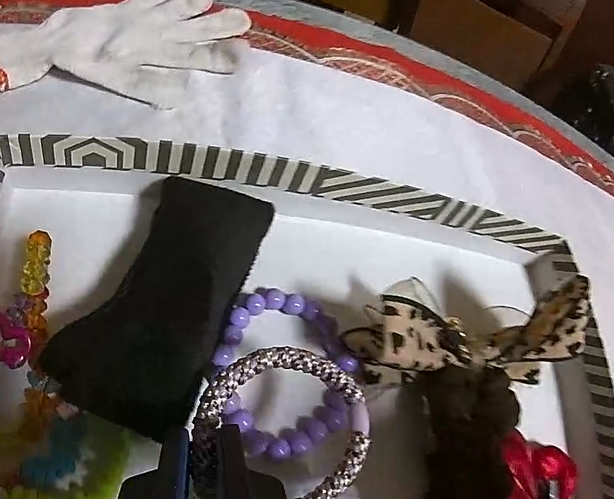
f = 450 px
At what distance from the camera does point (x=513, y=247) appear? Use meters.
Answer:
About 0.267 m.
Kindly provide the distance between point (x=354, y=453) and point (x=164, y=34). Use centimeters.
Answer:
About 28.7 cm.
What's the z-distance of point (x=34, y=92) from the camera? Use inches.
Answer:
About 8.7 in.
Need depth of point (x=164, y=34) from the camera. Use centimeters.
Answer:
About 28.0 cm.
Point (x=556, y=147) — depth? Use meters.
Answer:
About 0.456 m.
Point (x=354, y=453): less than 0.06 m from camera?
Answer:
No.
